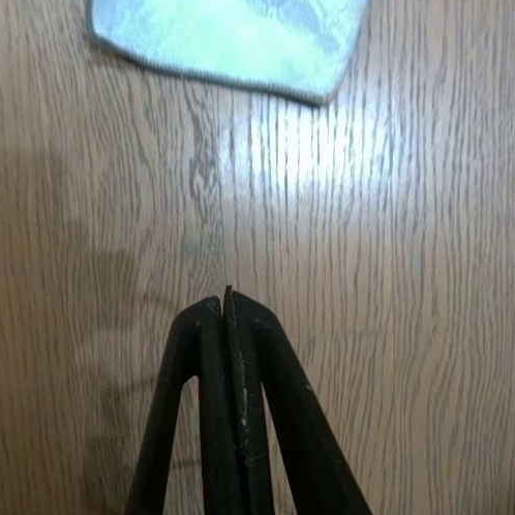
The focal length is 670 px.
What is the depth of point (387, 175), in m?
0.490
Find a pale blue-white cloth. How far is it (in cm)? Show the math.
Pixel: (243, 28)
Endpoints: (95, 36), (356, 36)
Size in pixels = 356 − 95 = 261 px
Real size ≈ 17.6 cm
Depth = focal length × real size ÷ size in pixels = 670 × 17.6 ÷ 261 = 45.2 cm
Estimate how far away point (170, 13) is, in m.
0.453
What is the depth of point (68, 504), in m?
0.553
